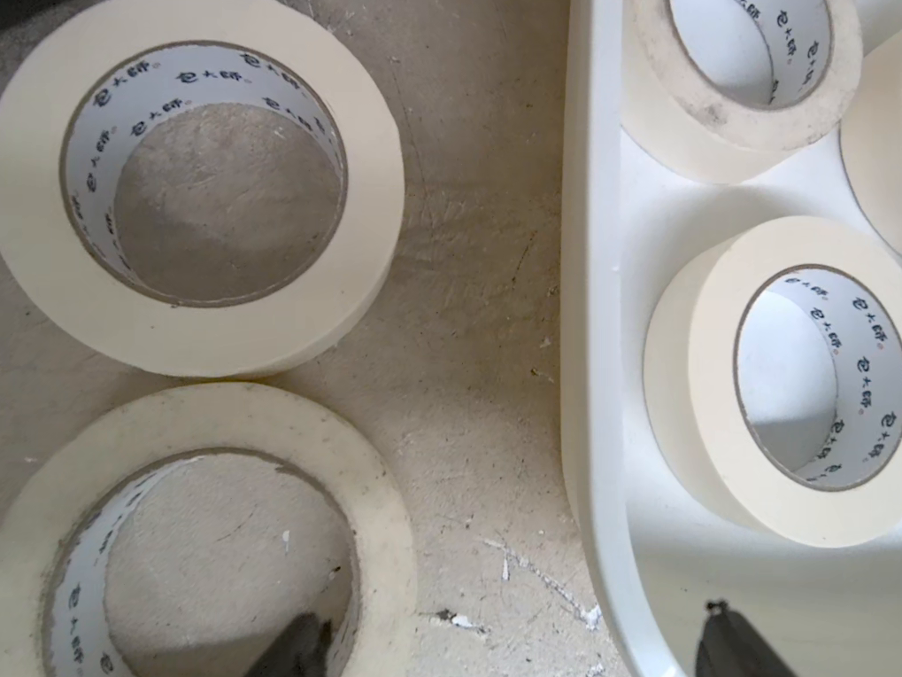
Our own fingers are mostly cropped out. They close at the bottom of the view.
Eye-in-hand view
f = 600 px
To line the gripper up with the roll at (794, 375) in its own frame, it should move 12.0 centimetres to the right and 5.6 centimetres down.
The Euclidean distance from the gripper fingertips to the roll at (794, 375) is 20.9 centimetres.
